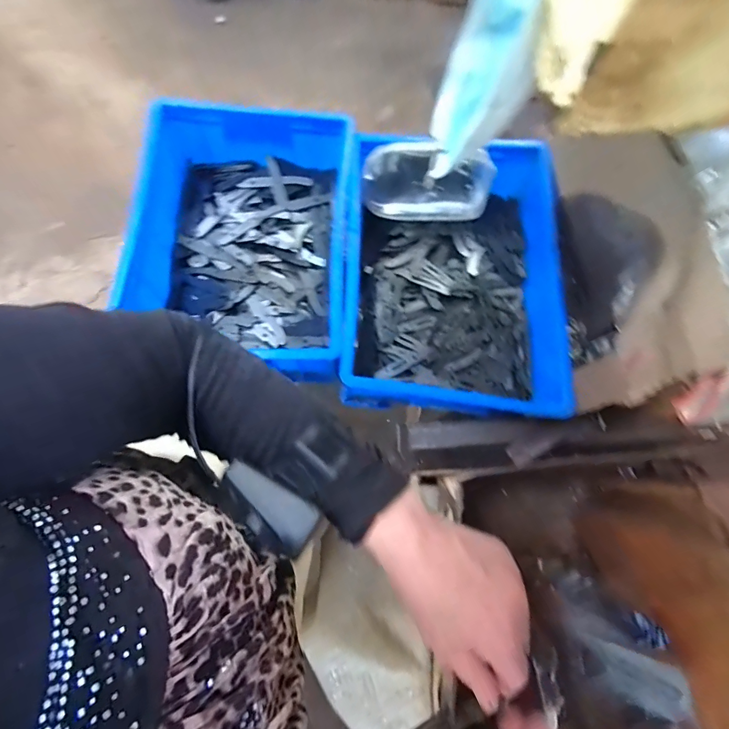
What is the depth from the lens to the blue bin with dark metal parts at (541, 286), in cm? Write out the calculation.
Edges: (497, 140), (497, 413)
Physical size across the line of sight ≈ 41.6 cm
Apparent size = 413 − 140 = 273 px
Focal length ≈ 400 px
Distance from the camera = focal length × physical size / apparent size = 400 × 41.6 / 273 = 61.0 cm
